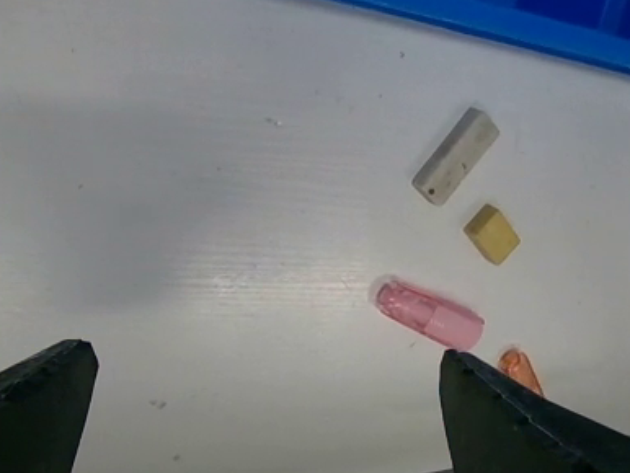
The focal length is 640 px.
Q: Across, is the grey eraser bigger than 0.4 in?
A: Yes.
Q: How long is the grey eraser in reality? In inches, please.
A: Approx. 2.2 in.
